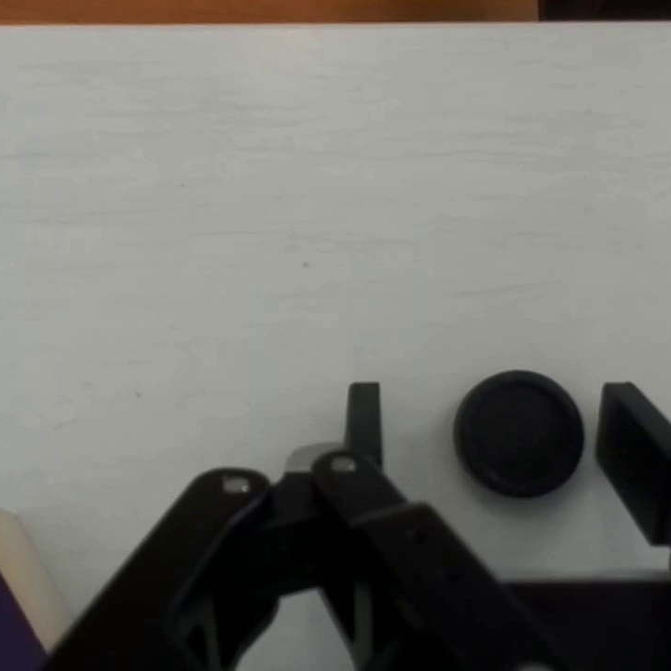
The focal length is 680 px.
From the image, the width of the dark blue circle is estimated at 3.2 cm.
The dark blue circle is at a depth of 16.7 cm.
